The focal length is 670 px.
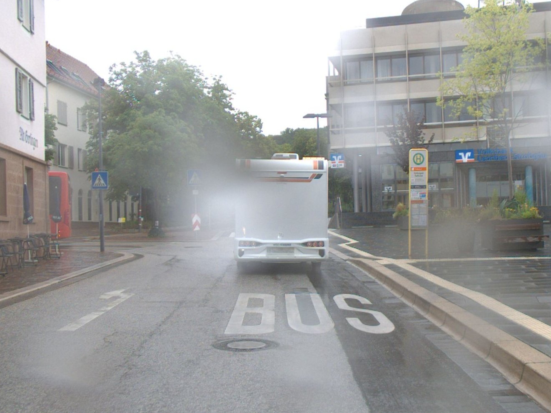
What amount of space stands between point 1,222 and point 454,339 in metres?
13.5

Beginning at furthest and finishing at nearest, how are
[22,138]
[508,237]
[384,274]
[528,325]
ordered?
[22,138] > [508,237] > [384,274] > [528,325]

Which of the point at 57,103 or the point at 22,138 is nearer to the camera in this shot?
the point at 22,138

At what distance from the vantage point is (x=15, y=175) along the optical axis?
1924 centimetres

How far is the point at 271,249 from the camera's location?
15.5m

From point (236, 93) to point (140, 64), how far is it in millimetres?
11273

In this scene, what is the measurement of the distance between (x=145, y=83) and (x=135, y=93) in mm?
1165

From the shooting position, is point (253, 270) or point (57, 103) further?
point (57, 103)

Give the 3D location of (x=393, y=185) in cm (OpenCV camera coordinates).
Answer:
(826, -136, 4665)

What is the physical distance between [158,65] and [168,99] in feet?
9.86

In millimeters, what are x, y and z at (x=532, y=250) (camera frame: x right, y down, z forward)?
(7448, 1210, 19162)

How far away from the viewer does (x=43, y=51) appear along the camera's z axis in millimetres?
22455

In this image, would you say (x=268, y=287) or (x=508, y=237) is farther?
(x=508, y=237)

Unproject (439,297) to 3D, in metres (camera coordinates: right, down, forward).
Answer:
(2.58, 1.36, 10.47)

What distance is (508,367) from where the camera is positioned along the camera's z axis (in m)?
6.49

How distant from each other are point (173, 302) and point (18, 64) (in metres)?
11.6

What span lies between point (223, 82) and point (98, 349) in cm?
5298

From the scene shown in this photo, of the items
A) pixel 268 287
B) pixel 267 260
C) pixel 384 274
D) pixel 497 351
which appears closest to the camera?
pixel 497 351

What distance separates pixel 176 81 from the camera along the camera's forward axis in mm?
48056

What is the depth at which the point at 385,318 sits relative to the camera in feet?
31.6

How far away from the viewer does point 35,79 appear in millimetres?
21699

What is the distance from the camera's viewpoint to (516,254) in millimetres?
19138

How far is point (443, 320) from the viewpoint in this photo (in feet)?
30.5
